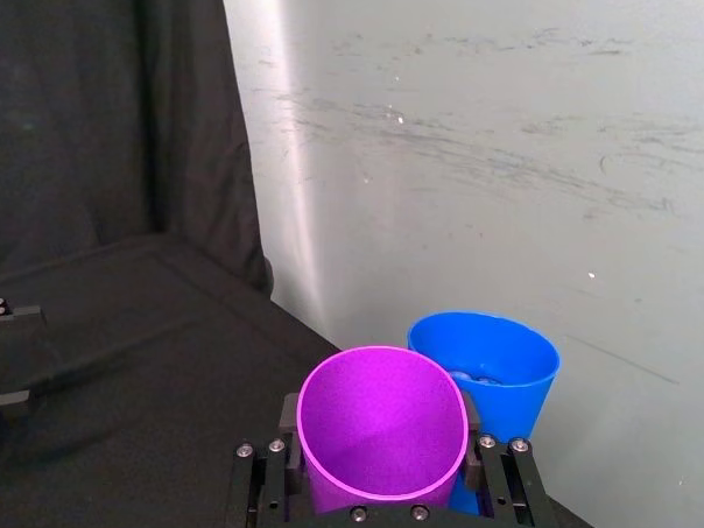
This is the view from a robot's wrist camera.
Prompt: Camera-to-pixel (x=36, y=71) range? Tell me briefly.
Response: The estimated depth of pixel (x=36, y=71) from the camera is 63.8cm.

Prompt: So which is further, pixel (x=43, y=212) or pixel (x=77, y=345)? Answer in a sentence.
Response: In this photo, of pixel (x=43, y=212) and pixel (x=77, y=345), the more distant one is pixel (x=43, y=212).

Prompt: From the camera, how far is pixel (x=168, y=377)? Tell me briefly.
Response: The scene depth at pixel (x=168, y=377) is 46.3cm.

Prompt: What's the distance from my viewpoint to pixel (x=636, y=157)? Tell me briefly.
Response: Pixel (x=636, y=157) has a depth from the camera of 45.7cm.

